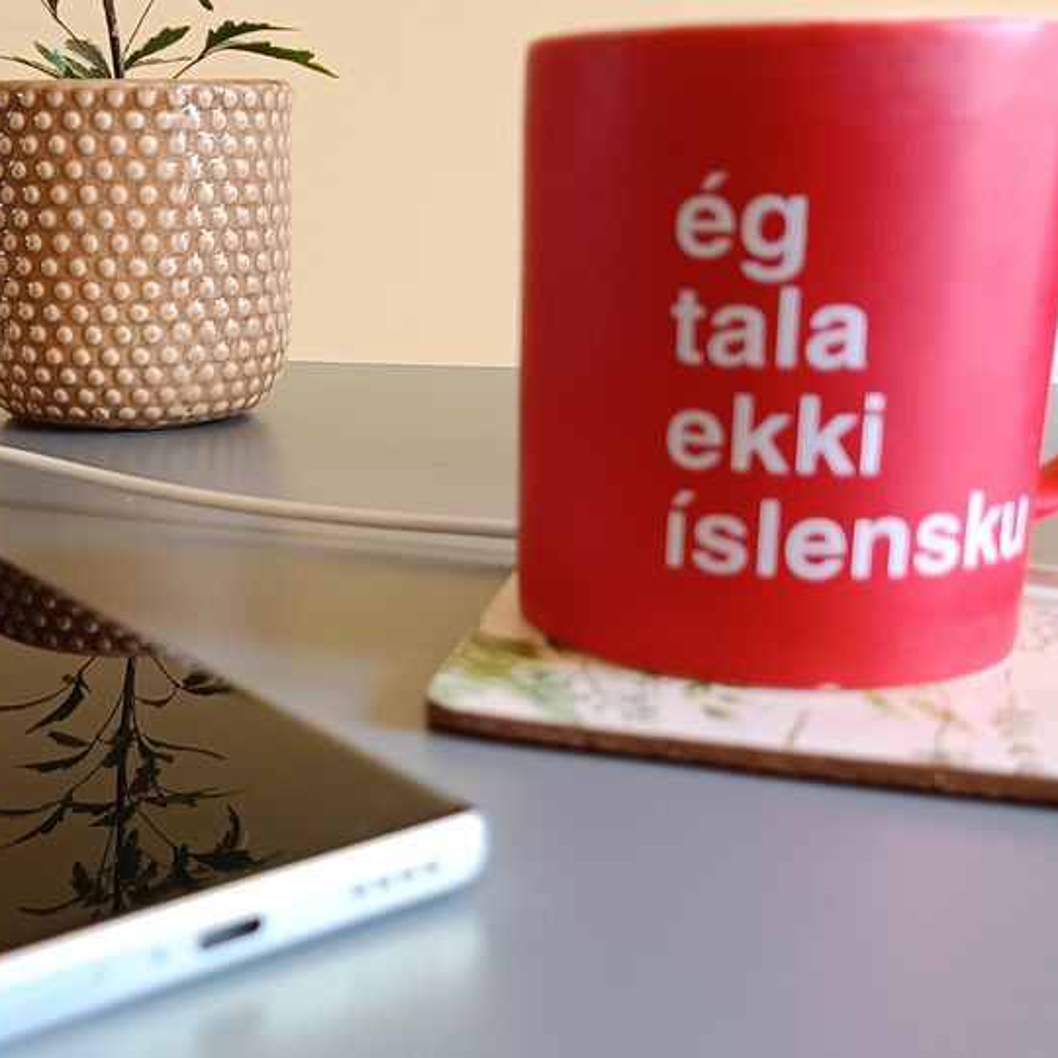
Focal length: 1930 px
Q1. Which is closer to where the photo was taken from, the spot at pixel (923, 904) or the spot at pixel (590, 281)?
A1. It looks like the spot at pixel (923, 904) is nearer.

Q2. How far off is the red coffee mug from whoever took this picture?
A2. Its depth is about 27.7 centimetres.

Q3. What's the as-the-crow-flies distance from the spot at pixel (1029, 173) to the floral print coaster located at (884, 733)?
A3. Straight line: 8.3 centimetres.

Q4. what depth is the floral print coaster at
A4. That's 27.6 centimetres.

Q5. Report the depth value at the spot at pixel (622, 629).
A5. The spot at pixel (622, 629) sits about 29.9 centimetres away.

